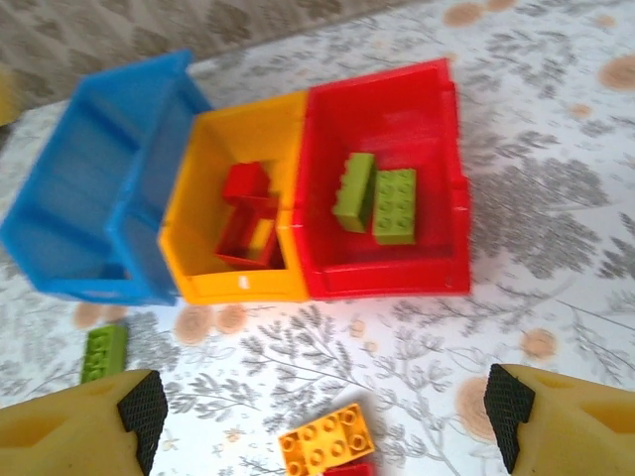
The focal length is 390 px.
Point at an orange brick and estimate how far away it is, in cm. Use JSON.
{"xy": [325, 439], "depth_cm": 26.4}
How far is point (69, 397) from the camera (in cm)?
7.5
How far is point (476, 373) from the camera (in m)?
0.27
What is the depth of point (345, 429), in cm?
26.3
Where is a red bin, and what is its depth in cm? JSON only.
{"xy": [382, 109], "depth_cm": 34.6}
